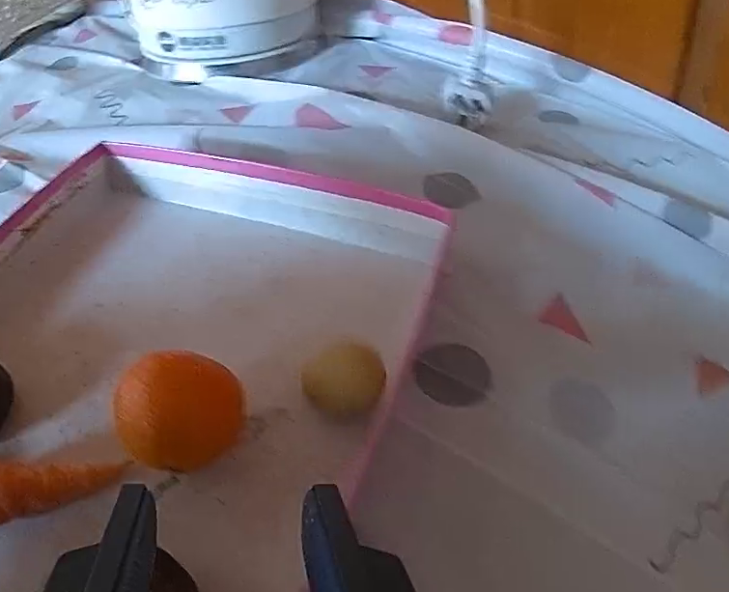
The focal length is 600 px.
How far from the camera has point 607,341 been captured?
250 mm

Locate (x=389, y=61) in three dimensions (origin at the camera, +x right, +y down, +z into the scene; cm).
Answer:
(2.6, -18.1, 43.9)

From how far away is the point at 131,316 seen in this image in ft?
0.76

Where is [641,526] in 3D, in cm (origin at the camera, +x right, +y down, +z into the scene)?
(10.5, 7.9, 18.8)

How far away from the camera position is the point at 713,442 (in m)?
0.22

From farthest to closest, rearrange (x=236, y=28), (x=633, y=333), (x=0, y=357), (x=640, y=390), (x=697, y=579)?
(x=236, y=28), (x=633, y=333), (x=640, y=390), (x=0, y=357), (x=697, y=579)

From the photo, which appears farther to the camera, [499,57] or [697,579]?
[499,57]

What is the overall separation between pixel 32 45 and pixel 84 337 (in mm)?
444

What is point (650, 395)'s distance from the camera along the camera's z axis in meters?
0.23

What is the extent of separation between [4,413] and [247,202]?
14.9 cm

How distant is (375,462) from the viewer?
19.7cm

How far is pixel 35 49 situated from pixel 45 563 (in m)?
0.52

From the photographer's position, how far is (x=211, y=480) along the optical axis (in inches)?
7.21

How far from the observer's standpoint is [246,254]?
0.26 m

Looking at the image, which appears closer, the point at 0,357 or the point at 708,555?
the point at 708,555

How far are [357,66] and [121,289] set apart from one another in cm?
27.5

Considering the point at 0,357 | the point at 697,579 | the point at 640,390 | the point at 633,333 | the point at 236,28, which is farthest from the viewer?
the point at 236,28

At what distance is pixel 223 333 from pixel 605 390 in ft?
0.52

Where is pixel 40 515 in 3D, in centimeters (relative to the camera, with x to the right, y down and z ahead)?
(-10.5, 7.3, 16.5)

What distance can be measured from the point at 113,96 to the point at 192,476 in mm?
316

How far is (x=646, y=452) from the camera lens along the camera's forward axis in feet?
0.69

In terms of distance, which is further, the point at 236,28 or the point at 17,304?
the point at 236,28

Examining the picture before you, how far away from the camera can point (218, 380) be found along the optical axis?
172 mm
